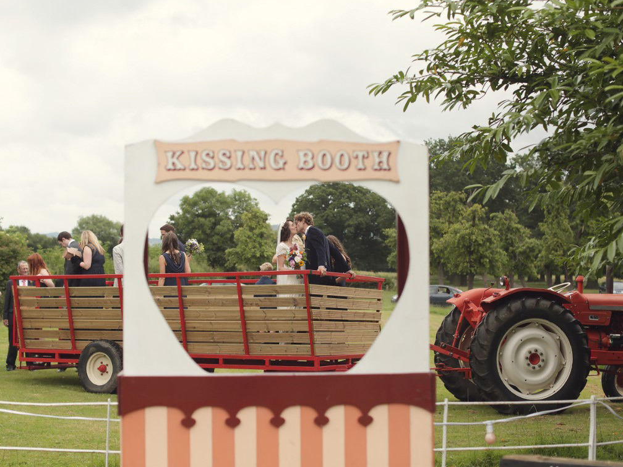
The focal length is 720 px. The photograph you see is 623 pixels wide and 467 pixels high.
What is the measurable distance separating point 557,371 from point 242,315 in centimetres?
356

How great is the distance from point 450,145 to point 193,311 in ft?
10.2

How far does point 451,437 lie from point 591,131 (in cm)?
312

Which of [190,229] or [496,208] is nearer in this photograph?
[190,229]

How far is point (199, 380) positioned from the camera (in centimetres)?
356

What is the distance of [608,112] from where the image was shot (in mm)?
5731

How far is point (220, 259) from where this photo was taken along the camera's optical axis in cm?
4546

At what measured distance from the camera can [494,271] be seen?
3801 cm

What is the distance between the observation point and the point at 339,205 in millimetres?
52695

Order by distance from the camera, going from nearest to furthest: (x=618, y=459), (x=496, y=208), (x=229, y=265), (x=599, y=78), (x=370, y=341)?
(x=599, y=78)
(x=618, y=459)
(x=370, y=341)
(x=229, y=265)
(x=496, y=208)

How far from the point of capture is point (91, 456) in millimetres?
5823

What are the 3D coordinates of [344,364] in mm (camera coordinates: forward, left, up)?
(7768, -356, -1396)

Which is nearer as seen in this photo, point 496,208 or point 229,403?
point 229,403

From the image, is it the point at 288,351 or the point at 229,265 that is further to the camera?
the point at 229,265

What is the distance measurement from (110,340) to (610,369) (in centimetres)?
622

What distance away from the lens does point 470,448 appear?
5.92 meters

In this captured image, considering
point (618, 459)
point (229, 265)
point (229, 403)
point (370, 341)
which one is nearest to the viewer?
point (229, 403)

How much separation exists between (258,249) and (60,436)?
30.3 meters

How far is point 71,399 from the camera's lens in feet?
26.9

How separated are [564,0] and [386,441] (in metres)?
4.22

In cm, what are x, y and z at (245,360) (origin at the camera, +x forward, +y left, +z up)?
(741, 68, -130)

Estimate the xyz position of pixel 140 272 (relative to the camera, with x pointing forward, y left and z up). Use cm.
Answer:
(356, 85, -19)

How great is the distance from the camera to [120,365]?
8370 mm
